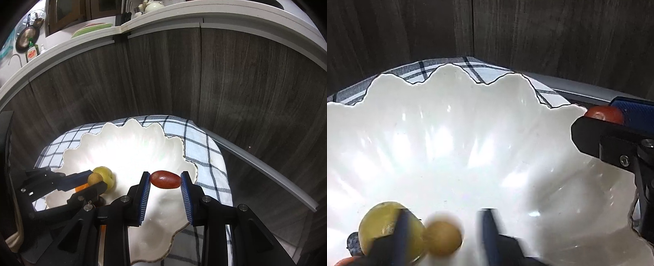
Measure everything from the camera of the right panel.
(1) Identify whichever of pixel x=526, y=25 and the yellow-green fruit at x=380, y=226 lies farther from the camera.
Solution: pixel x=526, y=25
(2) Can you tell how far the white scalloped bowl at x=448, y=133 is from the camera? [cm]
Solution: 23.7
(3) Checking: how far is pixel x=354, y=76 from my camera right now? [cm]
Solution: 48.9
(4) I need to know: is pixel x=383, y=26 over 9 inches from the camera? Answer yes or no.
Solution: yes
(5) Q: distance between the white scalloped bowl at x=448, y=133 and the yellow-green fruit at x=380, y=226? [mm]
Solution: 113
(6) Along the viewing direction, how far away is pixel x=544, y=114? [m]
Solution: 0.215
